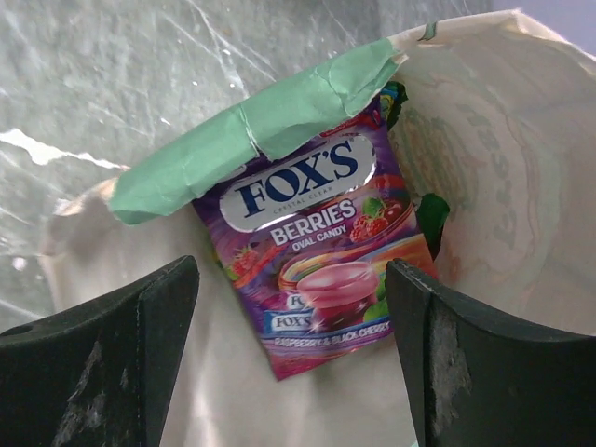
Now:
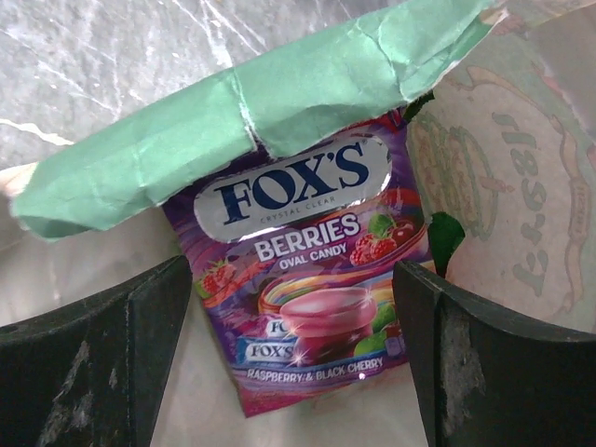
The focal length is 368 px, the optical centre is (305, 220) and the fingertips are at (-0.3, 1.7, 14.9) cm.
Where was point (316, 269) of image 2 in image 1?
[323, 248]
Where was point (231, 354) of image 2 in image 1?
[260, 326]
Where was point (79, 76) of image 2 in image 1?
[120, 111]
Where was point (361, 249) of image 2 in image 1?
[359, 228]
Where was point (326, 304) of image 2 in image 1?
[334, 278]
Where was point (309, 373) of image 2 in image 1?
[326, 338]
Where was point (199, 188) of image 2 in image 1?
[223, 190]
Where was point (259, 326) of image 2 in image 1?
[281, 301]
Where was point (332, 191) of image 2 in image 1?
[329, 182]
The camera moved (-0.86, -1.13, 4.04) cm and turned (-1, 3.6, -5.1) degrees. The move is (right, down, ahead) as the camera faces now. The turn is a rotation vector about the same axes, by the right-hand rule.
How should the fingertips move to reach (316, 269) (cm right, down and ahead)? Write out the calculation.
In image 1: (323, 248)
Lens distortion: small
With the camera's turn undone = (323, 248) rotated by (1, -3.6, 5.1) degrees = (298, 242)
Shift in y = 242 - 269 = -27 px
Pixels from centre = 242 - 220 = 22 px
Depth = (focal length * move down - pixels from centre * move ahead) / shift = (368 * (-1.13) - 22 * 4.04) / (-27) = (-415.84 - 88.88) / (-27) = -504.72 / (-27) = 18.7 cm
Right of the camera = (x - centre x) * depth / focal length = (316 - 305) * 18.7 / 368 = 0.6 cm
Down from the camera = (y - centre y) * depth / focal length = (269 - 220) * 18.7 / 368 = 2.5 cm
From the fingertips = (right, down, depth) - fingertips = (0.6, 2.5, 18.7) - (-0.3, 1.7, 14.9) = (0.9, 0.8, 3.8) cm
Between the fingers? no
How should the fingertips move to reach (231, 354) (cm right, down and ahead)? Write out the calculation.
In image 1: (260, 326)
Lens distortion: small
With the camera's turn undone = (260, 326) rotated by (1, -3.6, 5.1) degrees = (228, 315)
Shift in y = 315 - 354 = -39 px
Pixels from centre = 315 - 220 = 95 px
Depth = (focal length * move down - pixels from centre * move ahead) / shift = (368 * (-1.13) - 95 * 4.04) / (-39) = (-415.84 - 383.8) / (-39) = -799.64 / (-39) = 20.5 cm
Right of the camera = (x - centre x) * depth / focal length = (231 - 305) * 20.5 / 368 = -4.1 cm
Down from the camera = (y - centre y) * depth / focal length = (354 - 220) * 20.5 / 368 = 7.5 cm
From the fingertips = (right, down, depth) - fingertips = (-4.1, 7.5, 20.5) - (-0.3, 1.7, 14.9) = (-3.8, 5.8, 5.6) cm
Between the fingers? no
